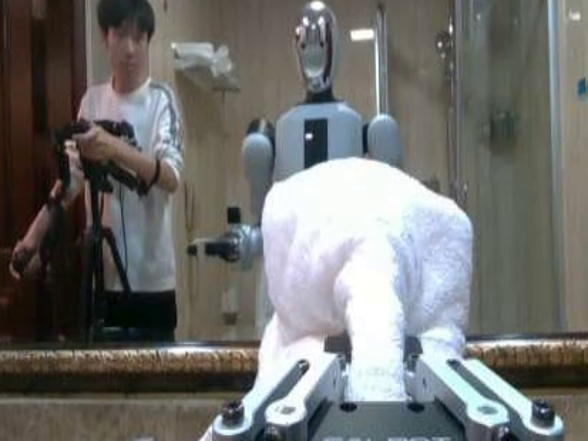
The towel at (363,262): less than 0.4 metres from camera?
(A) No
(B) Yes
Answer:
B
Point (50,123): less than 4 metres from camera?
(A) No
(B) Yes
Answer:
B
Point (148,255): less than 1 metre from camera?
(A) No
(B) Yes
Answer:
A
